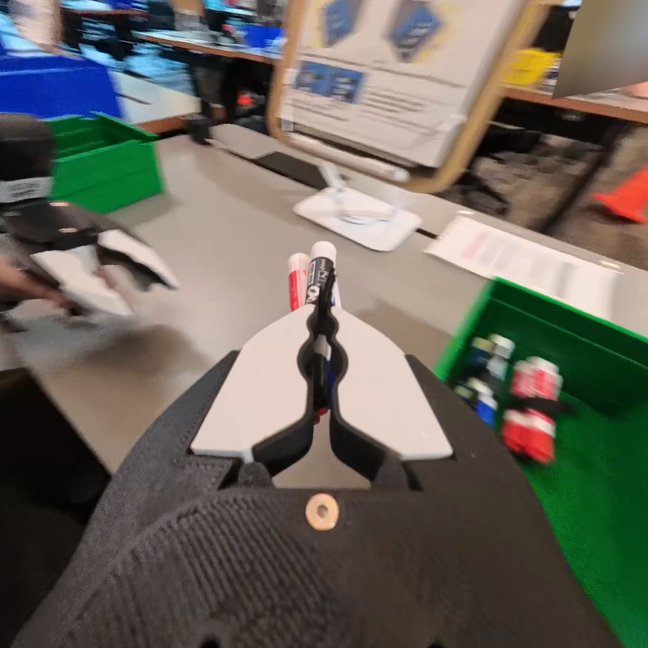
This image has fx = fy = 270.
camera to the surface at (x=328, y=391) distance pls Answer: The depth is 0.13 m.
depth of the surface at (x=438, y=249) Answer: Roughly 0.51 m from the viewpoint.
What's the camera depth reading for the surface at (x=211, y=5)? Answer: Depth: 3.52 m.
